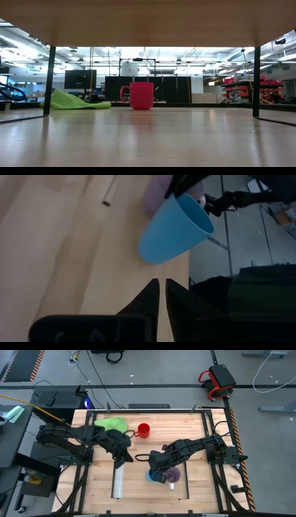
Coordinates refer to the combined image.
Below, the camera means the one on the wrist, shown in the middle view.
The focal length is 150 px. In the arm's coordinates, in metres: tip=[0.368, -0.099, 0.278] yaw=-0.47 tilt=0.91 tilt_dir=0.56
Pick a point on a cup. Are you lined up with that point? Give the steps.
Cup: pixel (173, 230)
Where the gripper would land if it went straight down: (103, 304)
Offset right in the image ≈ 0.053 m
Offset up in the image ≈ 0.088 m
Image right, in the arm's axes = (cos(yaw), sin(yaw)) = (cos(-0.47), sin(-0.47)) = (0.892, -0.453)
Image up, in the arm's axes = (-sin(yaw), cos(yaw)) = (0.453, 0.892)
Move = offset right × image right + offset up × image up = 0.053 × (0.892, -0.453) + 0.088 × (0.453, 0.892) = (0.087, 0.054) m
Goal = tip + move = (0.368, -0.099) + (0.087, 0.054) = (0.455, -0.045) m
Distance to move = √(0.087² + 0.054²) = 0.102 m
Lined up (within 0.02 m)? 0.102 ≥ 0.02, so no
